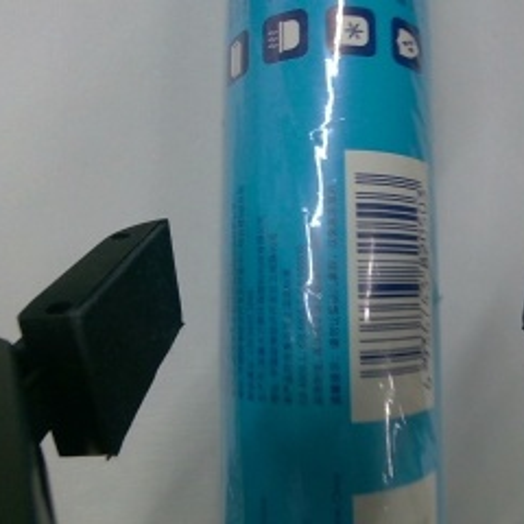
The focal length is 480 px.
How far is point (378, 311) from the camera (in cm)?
10.3
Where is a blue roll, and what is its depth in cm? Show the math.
Location: (328, 271)
Edge pixels: (230, 261), (435, 261)
Apparent size = 435 - 230 = 205 px
Actual size ≈ 4.8 cm
Distance = focal length * actual size / apparent size = 480 * 4.8 / 205 = 11.2 cm
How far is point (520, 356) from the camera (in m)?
0.158
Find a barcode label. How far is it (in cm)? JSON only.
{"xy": [389, 284], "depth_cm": 10.4}
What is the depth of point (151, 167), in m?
0.164
